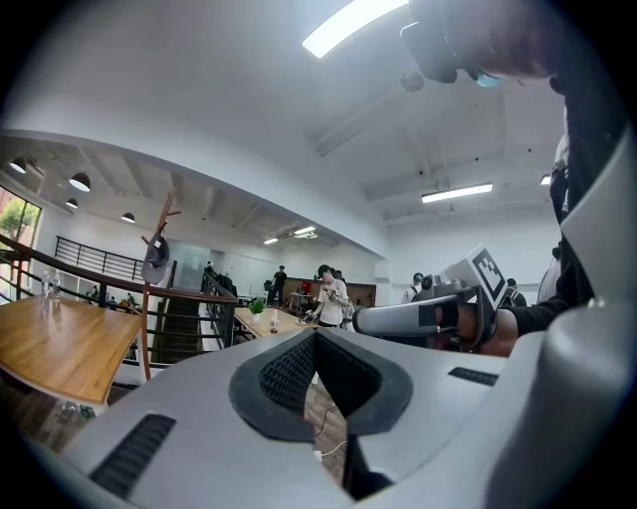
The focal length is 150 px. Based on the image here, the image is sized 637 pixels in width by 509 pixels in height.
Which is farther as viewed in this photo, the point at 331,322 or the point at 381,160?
the point at 381,160

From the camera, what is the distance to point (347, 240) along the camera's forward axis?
2699 mm

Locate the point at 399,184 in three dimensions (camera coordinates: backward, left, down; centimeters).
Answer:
(-276.1, -173.0, -149.5)

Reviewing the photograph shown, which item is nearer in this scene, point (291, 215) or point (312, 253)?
point (291, 215)

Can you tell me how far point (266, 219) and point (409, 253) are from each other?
15.793 feet

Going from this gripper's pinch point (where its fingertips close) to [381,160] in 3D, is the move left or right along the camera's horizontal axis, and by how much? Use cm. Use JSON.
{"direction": "right", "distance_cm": 114.2}

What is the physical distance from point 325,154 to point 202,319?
2.838 meters

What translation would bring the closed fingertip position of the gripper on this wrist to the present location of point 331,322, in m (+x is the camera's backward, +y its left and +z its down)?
(-1.904, -0.199, 0.902)

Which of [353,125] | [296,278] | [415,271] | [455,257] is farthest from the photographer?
[296,278]

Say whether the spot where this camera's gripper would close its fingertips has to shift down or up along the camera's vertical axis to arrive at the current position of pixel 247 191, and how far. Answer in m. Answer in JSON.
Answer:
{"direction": "up", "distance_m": 0.755}

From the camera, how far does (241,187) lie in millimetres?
1440

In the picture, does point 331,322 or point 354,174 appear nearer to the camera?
point 331,322

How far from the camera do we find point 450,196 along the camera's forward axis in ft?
6.231

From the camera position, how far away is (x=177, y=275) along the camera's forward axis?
4.818 metres

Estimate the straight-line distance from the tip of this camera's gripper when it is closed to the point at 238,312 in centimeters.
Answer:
202.2

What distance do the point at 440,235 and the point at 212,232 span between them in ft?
25.444

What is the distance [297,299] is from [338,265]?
2301 millimetres

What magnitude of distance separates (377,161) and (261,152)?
6.470 ft

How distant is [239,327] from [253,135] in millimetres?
3181

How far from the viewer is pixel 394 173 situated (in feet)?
8.264

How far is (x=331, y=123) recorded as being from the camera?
184.4cm

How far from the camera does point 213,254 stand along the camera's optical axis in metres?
5.791

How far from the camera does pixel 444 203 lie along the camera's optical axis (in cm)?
259.8

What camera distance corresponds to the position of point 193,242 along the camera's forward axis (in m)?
5.043

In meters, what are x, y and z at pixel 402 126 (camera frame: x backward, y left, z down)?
(-1.591, -1.224, -1.851)

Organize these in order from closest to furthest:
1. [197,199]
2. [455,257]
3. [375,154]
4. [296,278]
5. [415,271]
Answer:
[375,154] → [455,257] → [415,271] → [197,199] → [296,278]

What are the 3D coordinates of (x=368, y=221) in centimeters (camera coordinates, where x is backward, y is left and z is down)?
(-325.2, -116.3, -77.2)
